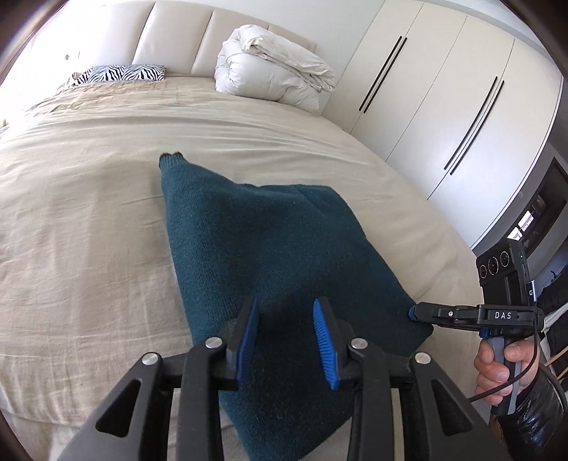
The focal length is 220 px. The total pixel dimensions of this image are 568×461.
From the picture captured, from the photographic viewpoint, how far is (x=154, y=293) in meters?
0.146

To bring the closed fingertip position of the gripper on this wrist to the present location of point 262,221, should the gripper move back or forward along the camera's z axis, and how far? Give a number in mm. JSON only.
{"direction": "forward", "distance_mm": 71}

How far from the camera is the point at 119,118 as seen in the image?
1.074 feet

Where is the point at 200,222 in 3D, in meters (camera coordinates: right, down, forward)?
(-0.067, -0.019, 0.169)

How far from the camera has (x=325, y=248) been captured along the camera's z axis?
0.696ft

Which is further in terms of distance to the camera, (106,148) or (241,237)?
(106,148)

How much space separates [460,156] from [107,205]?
1716 millimetres

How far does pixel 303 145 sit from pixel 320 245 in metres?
0.410

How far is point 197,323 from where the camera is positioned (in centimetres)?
12.5

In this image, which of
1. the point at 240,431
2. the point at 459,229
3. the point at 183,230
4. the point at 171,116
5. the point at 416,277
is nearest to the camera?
the point at 240,431

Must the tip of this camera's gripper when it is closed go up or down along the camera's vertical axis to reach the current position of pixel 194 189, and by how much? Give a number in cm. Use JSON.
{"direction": "up", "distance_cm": 8.8}

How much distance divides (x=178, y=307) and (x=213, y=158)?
259 mm

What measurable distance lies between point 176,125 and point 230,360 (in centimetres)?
46.8

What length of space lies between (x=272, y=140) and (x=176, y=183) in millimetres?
349

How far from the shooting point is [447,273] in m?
0.369

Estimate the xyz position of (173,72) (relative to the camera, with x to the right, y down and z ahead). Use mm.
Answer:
(-715, -1131, 951)

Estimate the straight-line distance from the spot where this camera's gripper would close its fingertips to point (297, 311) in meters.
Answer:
0.028

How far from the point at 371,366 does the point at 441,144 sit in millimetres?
1682

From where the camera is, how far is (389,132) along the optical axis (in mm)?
1430

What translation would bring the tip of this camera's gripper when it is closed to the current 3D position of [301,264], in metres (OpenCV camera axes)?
(0.016, -0.018, 0.054)

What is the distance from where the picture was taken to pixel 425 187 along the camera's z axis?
4.240 ft

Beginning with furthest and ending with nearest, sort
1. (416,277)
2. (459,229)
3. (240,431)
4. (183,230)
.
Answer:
(459,229), (416,277), (183,230), (240,431)

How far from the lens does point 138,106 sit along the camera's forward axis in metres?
0.416

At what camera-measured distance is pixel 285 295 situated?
0.158 meters

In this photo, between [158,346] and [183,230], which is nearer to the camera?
[158,346]

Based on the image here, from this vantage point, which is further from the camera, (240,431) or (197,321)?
(197,321)

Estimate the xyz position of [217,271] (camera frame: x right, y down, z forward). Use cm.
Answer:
(-4.6, 1.8, 14.8)
